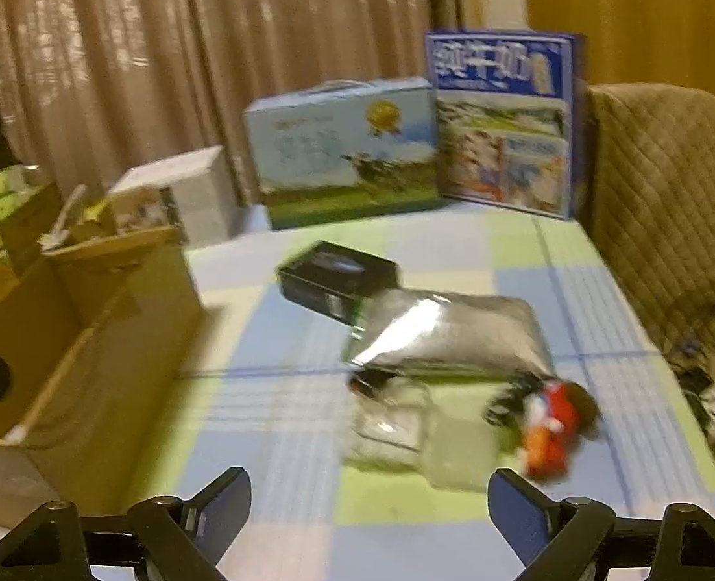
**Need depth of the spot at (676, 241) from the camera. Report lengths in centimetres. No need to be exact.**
76

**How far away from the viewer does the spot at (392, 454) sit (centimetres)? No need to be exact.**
38

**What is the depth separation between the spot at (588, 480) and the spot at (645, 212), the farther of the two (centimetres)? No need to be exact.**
41

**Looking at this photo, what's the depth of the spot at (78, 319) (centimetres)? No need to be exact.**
62

